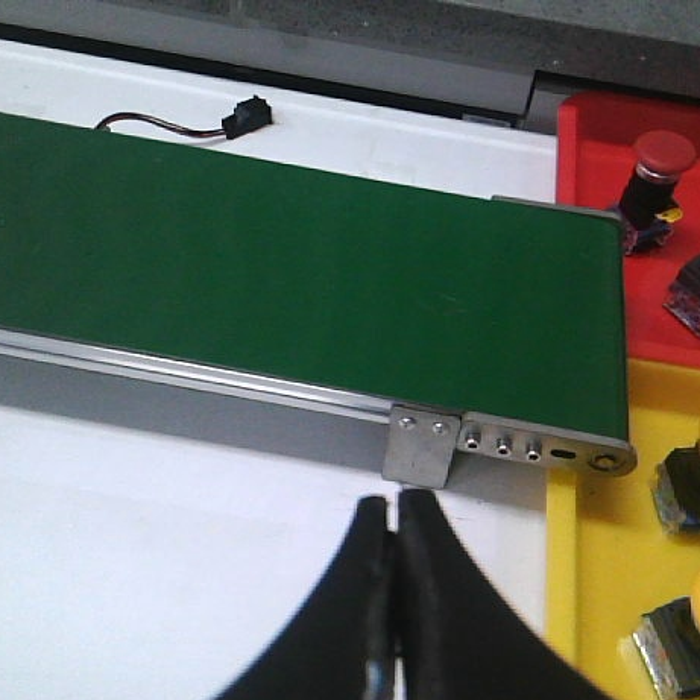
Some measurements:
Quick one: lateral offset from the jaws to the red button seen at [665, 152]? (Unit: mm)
163 mm right

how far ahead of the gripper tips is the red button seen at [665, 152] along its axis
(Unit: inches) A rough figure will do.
15 in

